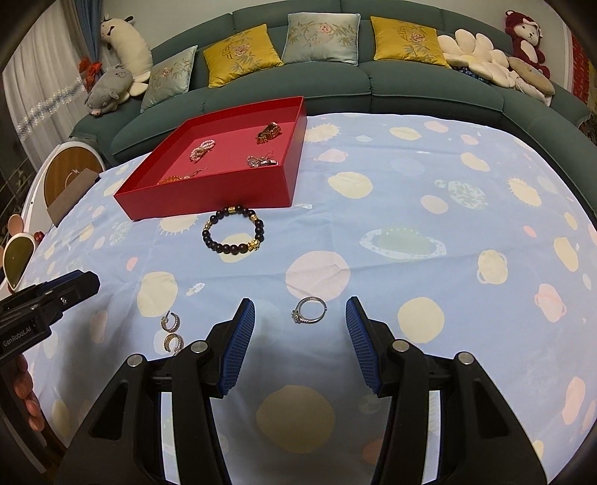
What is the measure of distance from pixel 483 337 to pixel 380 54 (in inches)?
51.60

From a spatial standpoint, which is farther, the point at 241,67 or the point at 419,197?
the point at 241,67

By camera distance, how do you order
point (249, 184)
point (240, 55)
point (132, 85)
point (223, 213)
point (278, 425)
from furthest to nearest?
point (132, 85) → point (240, 55) → point (223, 213) → point (249, 184) → point (278, 425)

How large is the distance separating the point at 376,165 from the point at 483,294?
7.30 inches

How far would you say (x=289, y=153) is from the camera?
21.6cm

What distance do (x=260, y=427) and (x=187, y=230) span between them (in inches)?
7.92

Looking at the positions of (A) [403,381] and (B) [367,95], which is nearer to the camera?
(A) [403,381]

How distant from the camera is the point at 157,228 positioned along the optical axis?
0.242 meters

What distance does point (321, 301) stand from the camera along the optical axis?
0.518 feet

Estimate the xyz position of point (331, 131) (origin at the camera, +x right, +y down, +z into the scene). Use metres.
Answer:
(0.051, -0.172, 0.325)

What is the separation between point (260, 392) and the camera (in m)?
0.122

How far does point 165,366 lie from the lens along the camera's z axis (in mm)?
69

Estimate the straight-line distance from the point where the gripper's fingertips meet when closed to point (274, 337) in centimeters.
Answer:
3.7

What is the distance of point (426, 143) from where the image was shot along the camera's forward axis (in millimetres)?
276

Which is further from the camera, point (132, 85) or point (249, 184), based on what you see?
point (132, 85)

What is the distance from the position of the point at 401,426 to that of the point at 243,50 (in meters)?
1.438

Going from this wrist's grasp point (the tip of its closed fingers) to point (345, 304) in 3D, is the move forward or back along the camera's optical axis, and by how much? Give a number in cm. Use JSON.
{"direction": "forward", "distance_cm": 2.5}

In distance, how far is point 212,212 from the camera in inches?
9.37

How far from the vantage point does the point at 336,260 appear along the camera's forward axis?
0.581 feet

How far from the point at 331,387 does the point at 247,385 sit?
0.054 m

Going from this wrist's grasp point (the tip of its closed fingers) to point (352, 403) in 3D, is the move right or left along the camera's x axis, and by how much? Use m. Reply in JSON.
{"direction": "right", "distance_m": 0.031}

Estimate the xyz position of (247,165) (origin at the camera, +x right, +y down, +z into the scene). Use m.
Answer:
(-0.069, -0.104, 0.297)

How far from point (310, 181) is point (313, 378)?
0.195m

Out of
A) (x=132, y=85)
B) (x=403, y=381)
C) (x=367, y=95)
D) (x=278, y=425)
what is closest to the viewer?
(x=403, y=381)

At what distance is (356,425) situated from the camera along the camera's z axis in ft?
0.327

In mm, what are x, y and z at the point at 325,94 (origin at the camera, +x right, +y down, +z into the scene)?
(102, -567, 746)

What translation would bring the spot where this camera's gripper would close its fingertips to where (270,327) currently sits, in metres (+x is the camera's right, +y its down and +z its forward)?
(-0.021, 0.022, 0.022)
